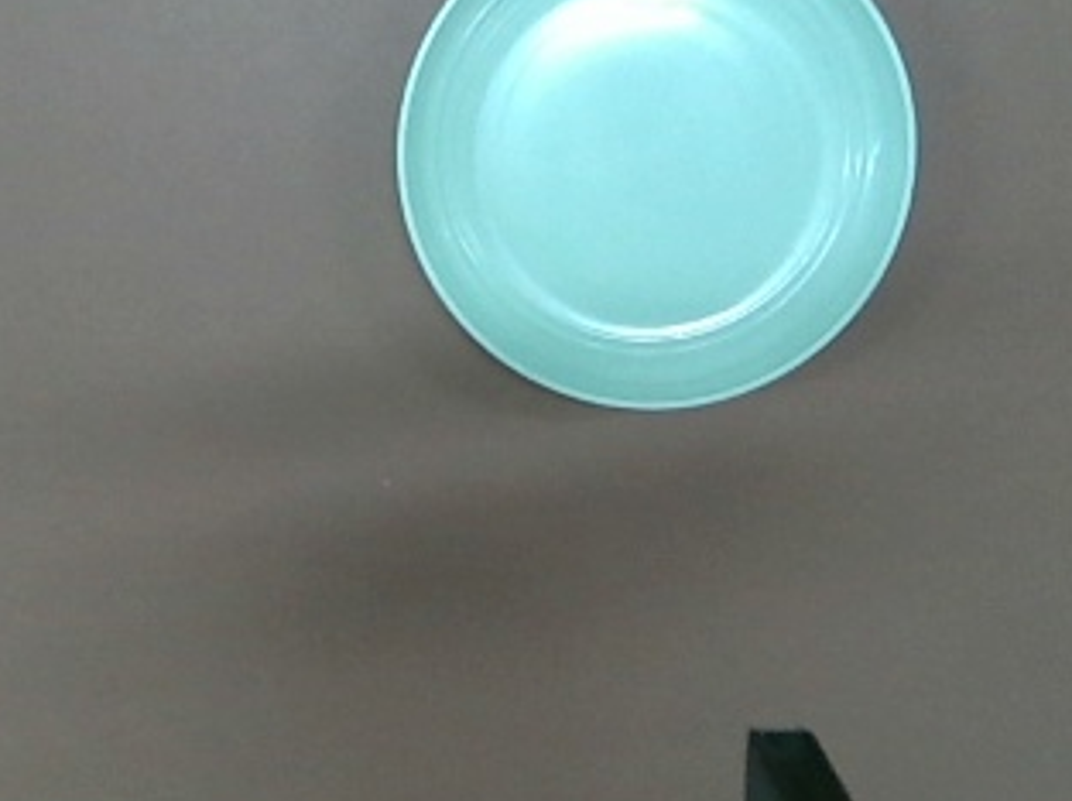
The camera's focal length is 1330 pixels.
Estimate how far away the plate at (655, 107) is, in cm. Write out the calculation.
Actual span ≈ 19.6 cm
Edges: (413, 232), (903, 68)
Span in the image = √((903 − 413)² + (232 − 68)²) = 517 px
Distance from the camera = focal length × actual span / span in the image = 1330 × 19.6 / 517 = 50.4 cm
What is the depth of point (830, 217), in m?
0.521
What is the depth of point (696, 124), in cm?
52.3
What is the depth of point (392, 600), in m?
0.559
